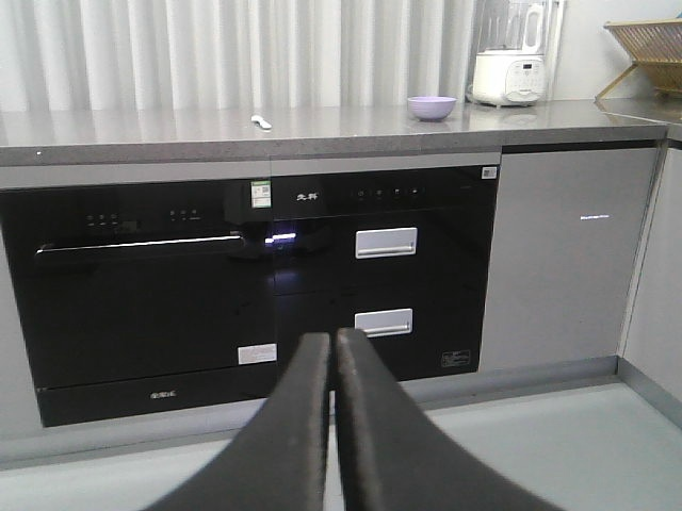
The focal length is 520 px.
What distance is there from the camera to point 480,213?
4.464ft

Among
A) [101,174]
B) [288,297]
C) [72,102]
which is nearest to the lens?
[101,174]

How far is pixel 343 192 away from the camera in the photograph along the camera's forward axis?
1258 mm

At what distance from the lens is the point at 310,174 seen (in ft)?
4.002

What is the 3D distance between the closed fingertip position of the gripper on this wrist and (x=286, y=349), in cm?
128.7

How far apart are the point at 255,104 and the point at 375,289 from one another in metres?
0.784

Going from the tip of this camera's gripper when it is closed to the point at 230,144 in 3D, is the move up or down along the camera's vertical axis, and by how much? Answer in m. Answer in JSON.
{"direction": "up", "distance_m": 0.225}

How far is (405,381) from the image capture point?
1.510 m

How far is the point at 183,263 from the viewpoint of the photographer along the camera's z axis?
1.236 metres

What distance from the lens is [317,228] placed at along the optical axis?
127.9cm

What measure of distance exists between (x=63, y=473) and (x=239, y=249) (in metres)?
0.741

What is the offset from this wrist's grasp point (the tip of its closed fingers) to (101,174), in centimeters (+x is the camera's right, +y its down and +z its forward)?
(-48.3, -15.5, 100.0)

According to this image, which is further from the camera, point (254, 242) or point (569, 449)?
point (569, 449)

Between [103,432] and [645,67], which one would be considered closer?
[103,432]

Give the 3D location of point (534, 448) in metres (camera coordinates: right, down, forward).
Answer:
(0.548, 0.580, 1.426)

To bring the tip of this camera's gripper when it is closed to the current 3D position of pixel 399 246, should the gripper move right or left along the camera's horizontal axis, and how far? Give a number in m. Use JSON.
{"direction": "right", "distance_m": 0.177}

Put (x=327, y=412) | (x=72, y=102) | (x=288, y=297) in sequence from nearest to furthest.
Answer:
(x=327, y=412), (x=288, y=297), (x=72, y=102)

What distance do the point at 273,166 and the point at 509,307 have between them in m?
0.780

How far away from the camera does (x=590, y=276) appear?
4.915ft

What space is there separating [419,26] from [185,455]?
59.78 inches

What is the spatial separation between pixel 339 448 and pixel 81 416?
1.435 m

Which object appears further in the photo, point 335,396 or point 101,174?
point 101,174

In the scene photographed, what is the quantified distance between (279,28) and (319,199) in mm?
751

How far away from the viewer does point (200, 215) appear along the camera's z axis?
1.206 metres

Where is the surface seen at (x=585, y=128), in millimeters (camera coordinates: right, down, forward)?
(640, -262, 1330)

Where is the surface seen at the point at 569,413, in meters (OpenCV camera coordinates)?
(0.700, 0.529, 1.555)

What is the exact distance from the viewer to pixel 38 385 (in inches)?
50.00
